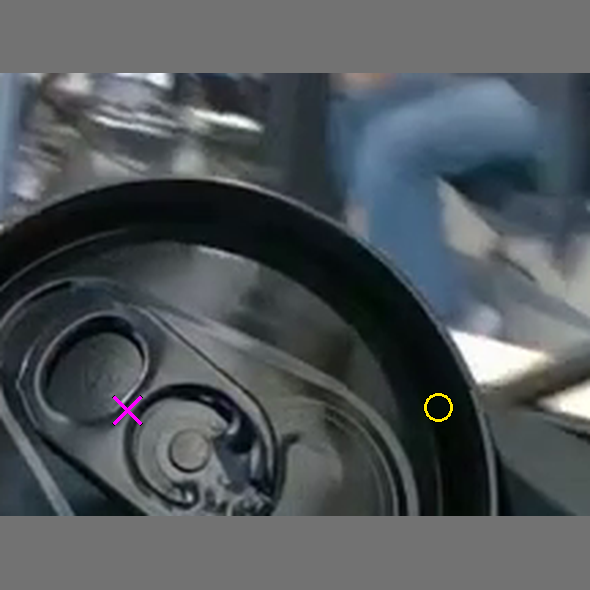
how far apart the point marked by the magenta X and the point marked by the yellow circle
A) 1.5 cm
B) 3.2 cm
B
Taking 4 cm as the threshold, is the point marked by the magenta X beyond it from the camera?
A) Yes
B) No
A
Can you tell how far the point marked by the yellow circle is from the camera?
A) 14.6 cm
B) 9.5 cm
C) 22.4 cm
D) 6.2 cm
B
